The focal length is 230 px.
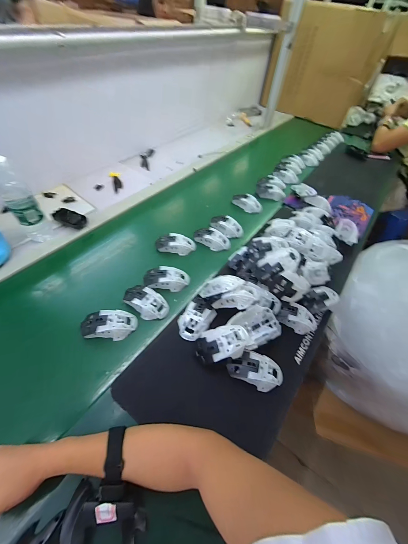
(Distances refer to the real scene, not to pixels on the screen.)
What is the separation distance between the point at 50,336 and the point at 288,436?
3.616ft

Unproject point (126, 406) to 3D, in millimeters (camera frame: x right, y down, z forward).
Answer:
(-148, 254, 439)

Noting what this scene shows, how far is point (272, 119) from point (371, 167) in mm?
620

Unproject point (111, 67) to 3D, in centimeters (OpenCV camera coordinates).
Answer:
(-31.5, -69.4, 78.5)

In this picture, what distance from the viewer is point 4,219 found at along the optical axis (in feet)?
2.418

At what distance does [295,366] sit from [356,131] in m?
1.754

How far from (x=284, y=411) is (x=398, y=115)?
1.629 metres

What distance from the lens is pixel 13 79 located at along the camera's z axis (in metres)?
0.636

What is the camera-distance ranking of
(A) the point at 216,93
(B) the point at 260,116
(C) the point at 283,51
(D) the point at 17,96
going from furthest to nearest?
(B) the point at 260,116 > (A) the point at 216,93 > (C) the point at 283,51 > (D) the point at 17,96

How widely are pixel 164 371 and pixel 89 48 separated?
3.131ft

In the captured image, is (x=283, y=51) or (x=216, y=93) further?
(x=216, y=93)

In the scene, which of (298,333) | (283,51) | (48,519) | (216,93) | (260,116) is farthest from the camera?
(260,116)

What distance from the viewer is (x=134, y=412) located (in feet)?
1.441

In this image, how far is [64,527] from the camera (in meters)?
0.324

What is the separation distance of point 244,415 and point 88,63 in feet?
3.513

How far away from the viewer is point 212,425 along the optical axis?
44.6 centimetres

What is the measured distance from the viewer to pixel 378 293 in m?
0.555

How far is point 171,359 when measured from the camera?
0.493 metres

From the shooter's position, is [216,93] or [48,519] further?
[216,93]

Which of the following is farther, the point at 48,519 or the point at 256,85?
the point at 256,85

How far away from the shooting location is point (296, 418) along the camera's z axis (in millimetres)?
1084

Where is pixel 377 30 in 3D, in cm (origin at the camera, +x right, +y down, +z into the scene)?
(84.2, -117.5, 112.6)

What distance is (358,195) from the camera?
114.4 centimetres
